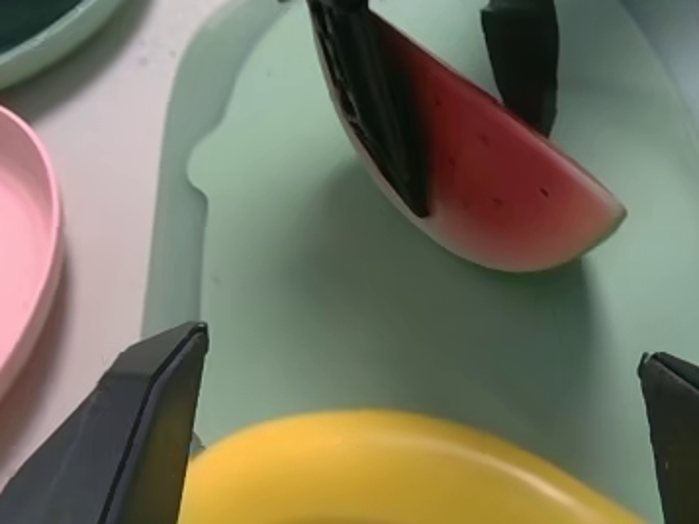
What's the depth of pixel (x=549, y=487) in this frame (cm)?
about 18.7 centimeters
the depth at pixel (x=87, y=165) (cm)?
about 33.4 centimeters
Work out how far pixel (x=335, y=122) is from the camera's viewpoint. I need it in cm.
about 31.4 centimeters
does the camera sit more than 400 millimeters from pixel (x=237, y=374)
no
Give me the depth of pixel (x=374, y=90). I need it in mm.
about 224 millimeters
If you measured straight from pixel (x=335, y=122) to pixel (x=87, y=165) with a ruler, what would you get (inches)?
about 4.3 inches
